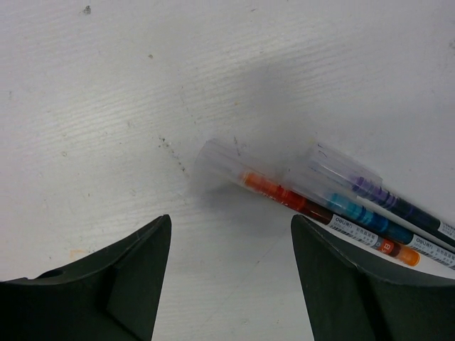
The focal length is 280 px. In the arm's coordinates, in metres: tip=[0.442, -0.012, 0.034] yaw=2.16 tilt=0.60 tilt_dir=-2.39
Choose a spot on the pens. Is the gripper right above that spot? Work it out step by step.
Pens: pixel (341, 206)
Where the gripper would land: (234, 194)
Offset right in the picture ≈ 0.062 m
Offset up in the picture ≈ -0.004 m
Picture right, in the arm's axes = (cos(yaw), sin(yaw)) = (cos(2.16), sin(2.16)) = (-0.556, 0.831)
Picture up, in the arm's axes = (-sin(yaw), cos(yaw)) = (-0.831, -0.556)
Move = offset right × picture right + offset up × picture up = 0.062 × (-0.556, 0.831) + (-0.004) × (-0.831, -0.556) = (-0.031, 0.054) m
New position = tip + move = (0.442, -0.012) + (-0.031, 0.054) = (0.411, 0.042) m
Distance to move = √((-0.031)² + 0.054²) = 0.062 m
Lined up (within 0.02 m)? 0.062 ≥ 0.02, so no
